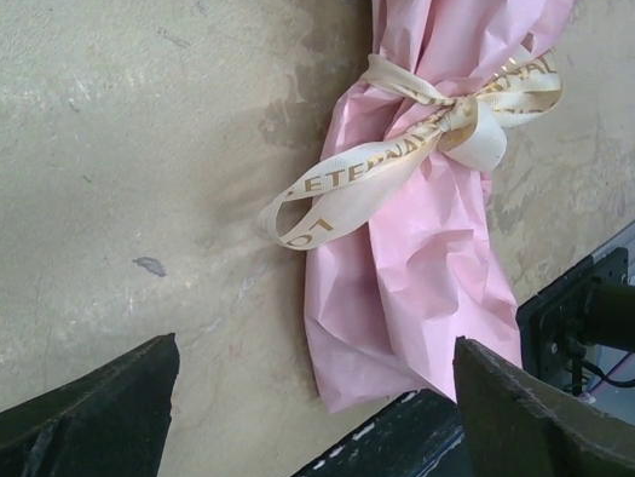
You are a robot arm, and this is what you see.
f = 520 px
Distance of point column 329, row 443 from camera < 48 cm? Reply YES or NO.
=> YES
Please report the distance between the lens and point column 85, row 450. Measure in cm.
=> 9.3 cm
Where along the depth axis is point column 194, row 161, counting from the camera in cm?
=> 22.4 cm
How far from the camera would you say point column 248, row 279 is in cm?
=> 24.9 cm
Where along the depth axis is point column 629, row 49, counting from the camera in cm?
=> 50.9 cm
